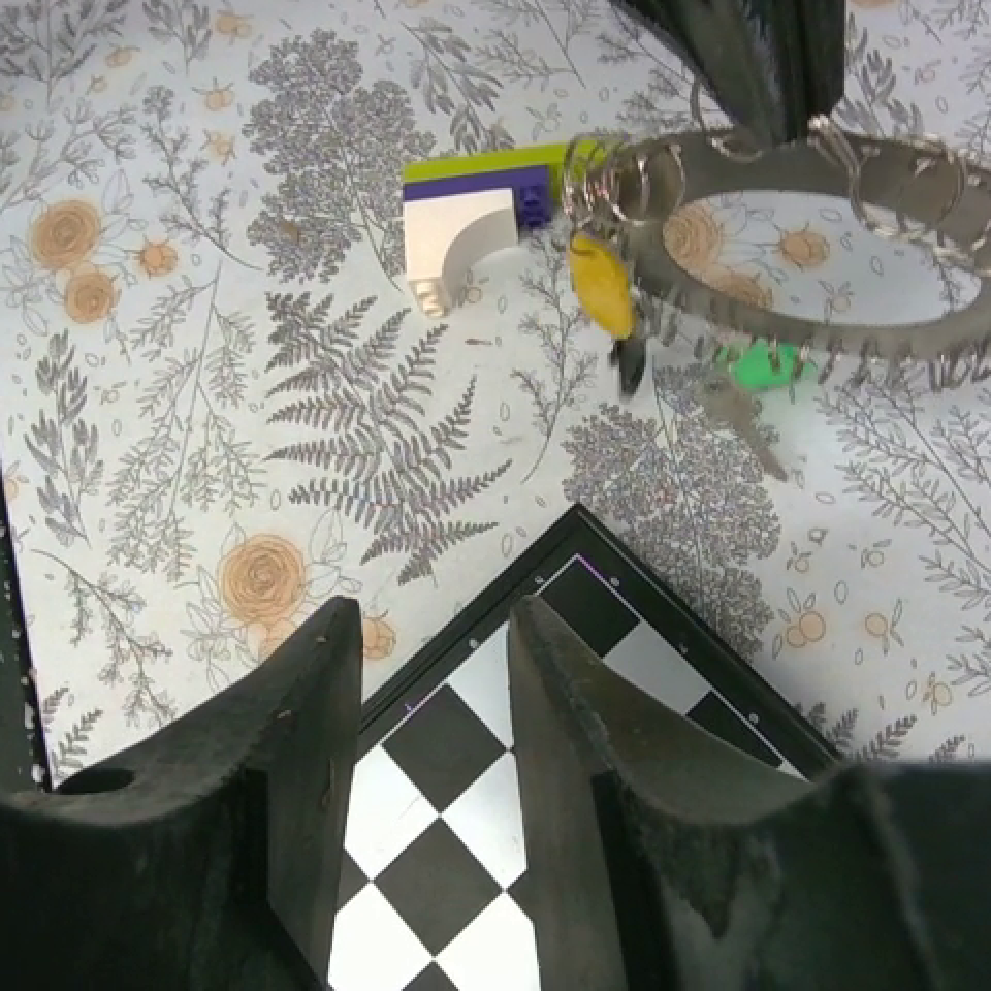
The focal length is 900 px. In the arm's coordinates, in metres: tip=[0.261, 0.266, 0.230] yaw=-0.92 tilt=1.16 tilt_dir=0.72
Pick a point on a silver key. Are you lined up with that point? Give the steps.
Silver key: at (729, 403)
Going straight down, the gripper lands at: (529, 698)
Gap right in the picture ≈ 0.088 m
Gap up in the picture ≈ 0.121 m
Picture right, in the arm's axes = (cos(yaw), sin(yaw)) = (cos(-0.92), sin(-0.92)) = (0.606, -0.796)
Picture up, in the arm's axes = (-sin(yaw), cos(yaw)) = (0.796, 0.606)
Move = gap right × picture right + gap up × picture up = 0.088 × (0.606, -0.796) + 0.121 × (0.796, 0.606) = (0.150, 0.003) m
Goal = tip + move = (0.261, 0.266) + (0.150, 0.003) = (0.411, 0.269) m
Length of the move = √(0.150² + 0.003²) = 0.150 m
Lined up (within 0.02 m)? 0.150 ≥ 0.02, so no
